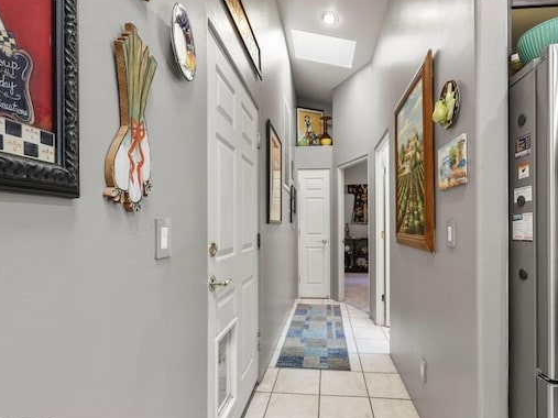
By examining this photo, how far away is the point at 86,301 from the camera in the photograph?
2.26ft

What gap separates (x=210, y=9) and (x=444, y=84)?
1.16m

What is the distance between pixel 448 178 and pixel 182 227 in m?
1.21

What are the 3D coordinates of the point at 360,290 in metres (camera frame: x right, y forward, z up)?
(1.49, 5.32, -1.49)

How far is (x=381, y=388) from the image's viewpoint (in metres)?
2.15

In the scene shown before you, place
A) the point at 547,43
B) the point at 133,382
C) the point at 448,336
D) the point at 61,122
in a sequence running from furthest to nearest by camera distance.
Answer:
1. the point at 448,336
2. the point at 547,43
3. the point at 133,382
4. the point at 61,122

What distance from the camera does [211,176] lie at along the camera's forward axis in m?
1.46

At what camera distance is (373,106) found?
3.48 meters

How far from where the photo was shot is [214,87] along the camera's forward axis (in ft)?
4.86

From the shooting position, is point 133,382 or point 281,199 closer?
point 133,382

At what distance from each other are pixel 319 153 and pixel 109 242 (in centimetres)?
425

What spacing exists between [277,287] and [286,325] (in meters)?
0.77

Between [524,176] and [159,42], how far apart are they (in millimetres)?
1346

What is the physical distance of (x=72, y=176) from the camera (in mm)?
633

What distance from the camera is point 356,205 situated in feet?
24.2

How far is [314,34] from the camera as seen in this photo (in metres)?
3.56

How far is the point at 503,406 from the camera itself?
1077mm

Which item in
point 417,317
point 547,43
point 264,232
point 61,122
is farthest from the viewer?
point 264,232

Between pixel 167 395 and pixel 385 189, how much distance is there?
3062 millimetres

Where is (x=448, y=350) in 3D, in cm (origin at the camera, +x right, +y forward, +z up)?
(83, 139, -69)

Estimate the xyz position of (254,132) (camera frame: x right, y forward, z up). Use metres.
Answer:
(-0.16, 2.22, 0.55)

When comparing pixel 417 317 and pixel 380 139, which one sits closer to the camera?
pixel 417 317
